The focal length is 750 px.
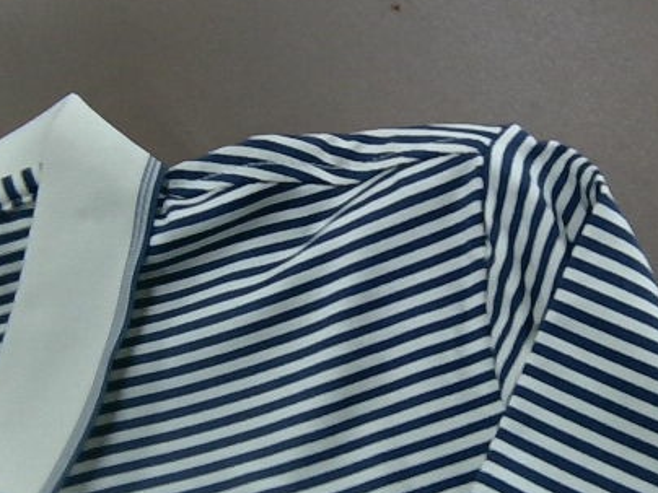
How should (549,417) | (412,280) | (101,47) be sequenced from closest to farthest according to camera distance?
(549,417) → (412,280) → (101,47)

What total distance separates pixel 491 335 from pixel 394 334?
2.8 centimetres

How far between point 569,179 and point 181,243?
118 mm

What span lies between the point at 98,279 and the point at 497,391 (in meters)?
0.127

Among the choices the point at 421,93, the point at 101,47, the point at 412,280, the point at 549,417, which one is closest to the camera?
the point at 549,417

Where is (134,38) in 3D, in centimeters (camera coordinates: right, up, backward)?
(-6.8, 7.3, -27.7)

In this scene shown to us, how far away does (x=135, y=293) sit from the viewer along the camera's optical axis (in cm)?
23.9

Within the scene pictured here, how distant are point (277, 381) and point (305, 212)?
5.3 centimetres

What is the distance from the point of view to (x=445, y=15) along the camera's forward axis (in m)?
0.248

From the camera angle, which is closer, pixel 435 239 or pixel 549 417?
pixel 549 417

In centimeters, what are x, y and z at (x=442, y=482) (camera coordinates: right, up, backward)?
(3.1, -6.5, -20.2)

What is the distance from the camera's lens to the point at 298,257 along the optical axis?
230mm

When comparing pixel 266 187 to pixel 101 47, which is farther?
pixel 101 47

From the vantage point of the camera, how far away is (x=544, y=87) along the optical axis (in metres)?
0.233

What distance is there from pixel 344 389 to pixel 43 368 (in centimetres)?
9.6

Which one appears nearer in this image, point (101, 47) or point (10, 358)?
point (10, 358)

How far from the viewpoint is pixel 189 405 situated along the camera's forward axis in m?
0.231

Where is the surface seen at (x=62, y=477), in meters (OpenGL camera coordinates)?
(-0.078, -0.068, -0.225)

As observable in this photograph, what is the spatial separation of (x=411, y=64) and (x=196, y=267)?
3.75 inches

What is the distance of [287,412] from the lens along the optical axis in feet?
0.724

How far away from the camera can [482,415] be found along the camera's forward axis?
0.203 m

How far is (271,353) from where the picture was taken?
22.8 cm

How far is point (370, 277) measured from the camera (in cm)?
22.2
